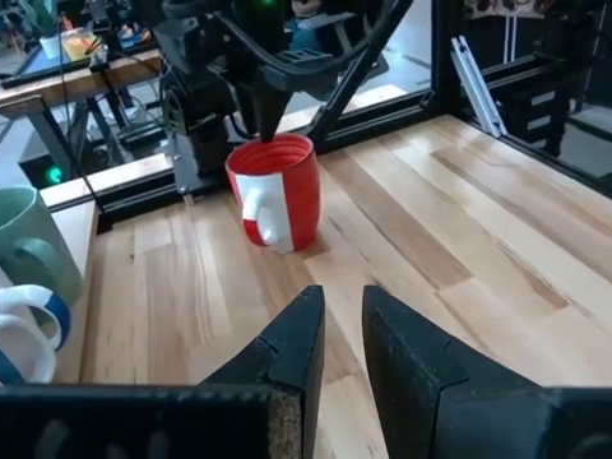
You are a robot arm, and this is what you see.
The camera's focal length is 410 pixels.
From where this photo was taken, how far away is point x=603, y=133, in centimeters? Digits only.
208.0
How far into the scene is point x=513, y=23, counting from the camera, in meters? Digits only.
2.332
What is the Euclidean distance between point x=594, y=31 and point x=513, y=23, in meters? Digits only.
2.035
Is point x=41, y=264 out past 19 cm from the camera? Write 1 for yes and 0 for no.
1
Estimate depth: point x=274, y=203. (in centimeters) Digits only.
39.0
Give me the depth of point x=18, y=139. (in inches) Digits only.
136.0
